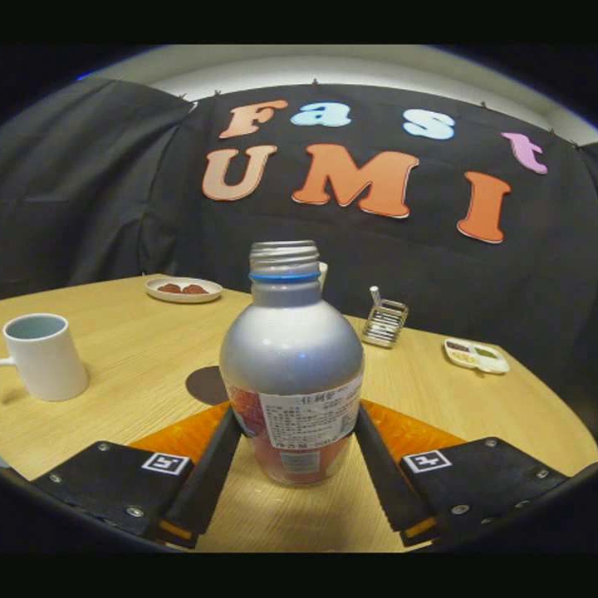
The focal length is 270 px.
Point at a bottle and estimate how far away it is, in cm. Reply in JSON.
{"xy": [291, 355], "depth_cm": 9.8}
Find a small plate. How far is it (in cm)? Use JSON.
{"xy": [176, 297], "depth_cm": 67.5}
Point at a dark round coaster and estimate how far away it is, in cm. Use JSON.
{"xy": [205, 387], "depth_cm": 33.4}
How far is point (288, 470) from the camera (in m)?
0.127
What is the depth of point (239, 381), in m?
0.106
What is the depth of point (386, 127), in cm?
72.1
